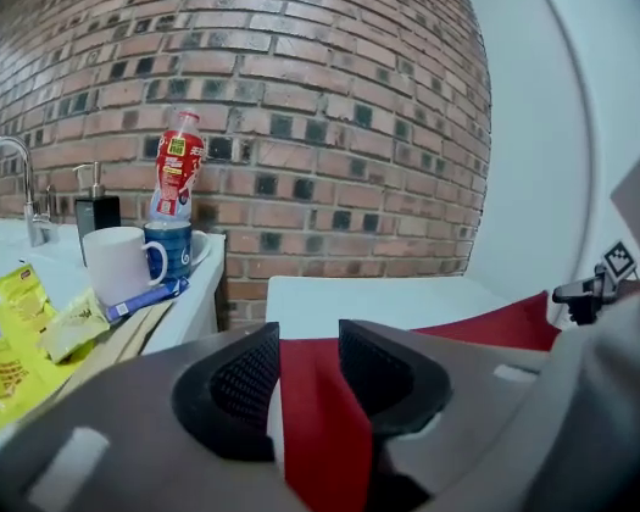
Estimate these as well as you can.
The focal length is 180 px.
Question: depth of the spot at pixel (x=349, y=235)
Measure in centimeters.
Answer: Looks like 43.6 centimeters.

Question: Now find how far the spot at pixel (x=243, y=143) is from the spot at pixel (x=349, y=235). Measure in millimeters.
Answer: They're about 308 millimeters apart.

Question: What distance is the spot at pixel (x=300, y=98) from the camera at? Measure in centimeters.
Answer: 28.6 centimeters from the camera.

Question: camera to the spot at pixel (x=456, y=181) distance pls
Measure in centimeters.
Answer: It's about 48.5 centimeters away.

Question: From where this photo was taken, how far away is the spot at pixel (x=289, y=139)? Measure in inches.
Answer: 12.4 inches.

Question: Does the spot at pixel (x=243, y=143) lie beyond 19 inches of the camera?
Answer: no

